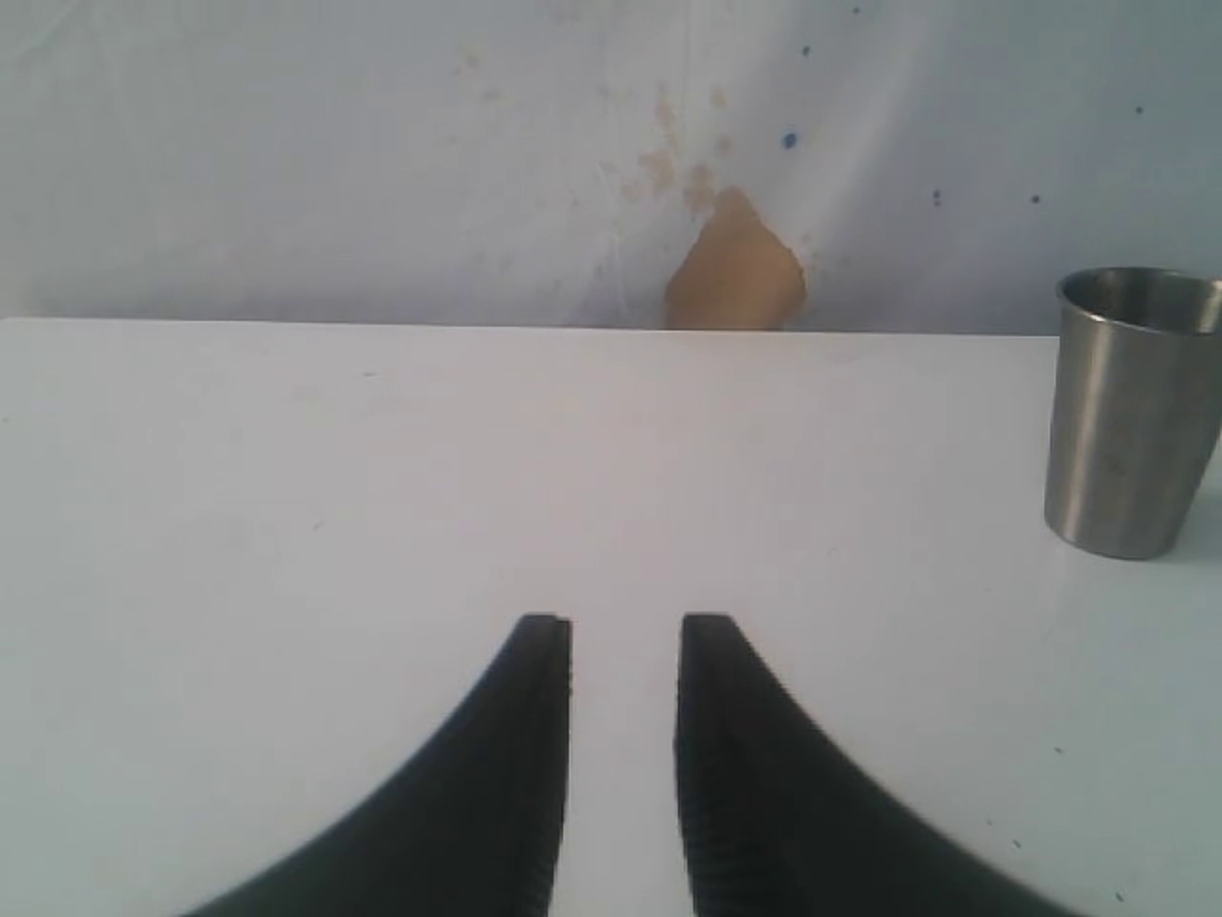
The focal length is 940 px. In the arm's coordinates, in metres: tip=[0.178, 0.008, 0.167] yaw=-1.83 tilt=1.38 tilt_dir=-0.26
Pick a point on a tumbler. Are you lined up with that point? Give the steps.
Tumbler: pixel (1131, 409)
Where the gripper would land if lowered vertically: below the picture
Error right in the picture ~ 0.226 m
Error up in the picture ~ 0.268 m
Picture right, in the arm's axes = (cos(yaw), sin(yaw)) = (cos(-1.83), sin(-1.83)) = (-0.256, -0.967)
Picture up, in the arm's axes = (-sin(yaw), cos(yaw)) = (0.967, -0.256)
Move = error right * picture right + error up * picture up = 0.226 * (-0.256, -0.967) + 0.268 * (0.967, -0.256) = (0.201, -0.287) m
New position = tip + move = (0.178, 0.008) + (0.201, -0.287) = (0.379, -0.279) m
Distance to move = sqrt(0.201**2 + (-0.287)**2) = 0.350 m
Lined up (within 0.02 m)? 0.350 >= 0.02, so no
